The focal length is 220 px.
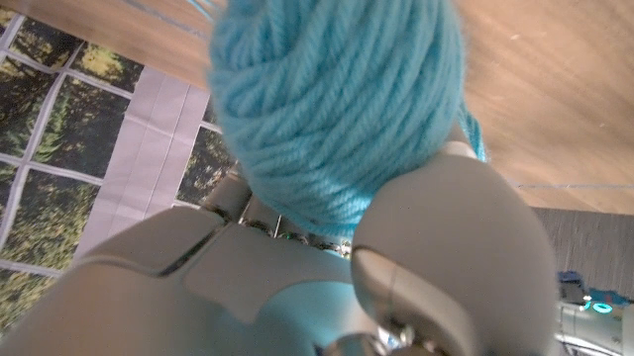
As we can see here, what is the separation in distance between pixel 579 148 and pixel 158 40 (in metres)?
0.710

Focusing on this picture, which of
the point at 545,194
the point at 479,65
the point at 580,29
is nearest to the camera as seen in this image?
the point at 580,29

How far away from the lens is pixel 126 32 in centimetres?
40.6

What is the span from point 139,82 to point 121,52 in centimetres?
6.0

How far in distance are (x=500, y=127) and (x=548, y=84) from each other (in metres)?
0.106

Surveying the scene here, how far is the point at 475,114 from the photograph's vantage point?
12.81 inches

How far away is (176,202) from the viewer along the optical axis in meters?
0.554

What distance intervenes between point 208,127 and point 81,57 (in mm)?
286

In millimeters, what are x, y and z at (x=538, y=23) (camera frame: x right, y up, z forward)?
(179, 124, 182)

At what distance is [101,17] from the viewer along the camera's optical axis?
38.0 centimetres

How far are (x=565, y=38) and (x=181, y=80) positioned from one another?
687 mm

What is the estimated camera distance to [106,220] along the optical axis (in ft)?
1.686

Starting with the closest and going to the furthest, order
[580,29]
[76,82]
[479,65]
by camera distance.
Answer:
[580,29] → [479,65] → [76,82]

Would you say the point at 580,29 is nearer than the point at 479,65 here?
Yes

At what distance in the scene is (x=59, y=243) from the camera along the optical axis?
489 mm

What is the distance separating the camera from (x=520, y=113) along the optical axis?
0.294 m

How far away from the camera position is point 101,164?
511 millimetres

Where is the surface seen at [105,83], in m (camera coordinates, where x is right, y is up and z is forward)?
(-0.500, 0.219, 0.510)

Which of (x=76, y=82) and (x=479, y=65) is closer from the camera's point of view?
(x=479, y=65)

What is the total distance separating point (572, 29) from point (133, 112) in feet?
2.436

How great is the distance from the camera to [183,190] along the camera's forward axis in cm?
56.1

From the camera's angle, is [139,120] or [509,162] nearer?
[509,162]

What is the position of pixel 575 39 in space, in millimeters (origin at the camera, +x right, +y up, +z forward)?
(213, 114, 185)
